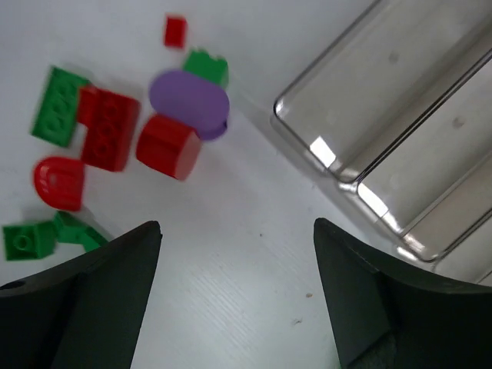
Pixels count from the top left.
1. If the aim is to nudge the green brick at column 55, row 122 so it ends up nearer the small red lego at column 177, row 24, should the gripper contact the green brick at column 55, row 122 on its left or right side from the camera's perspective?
left
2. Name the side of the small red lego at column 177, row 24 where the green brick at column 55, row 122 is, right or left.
left
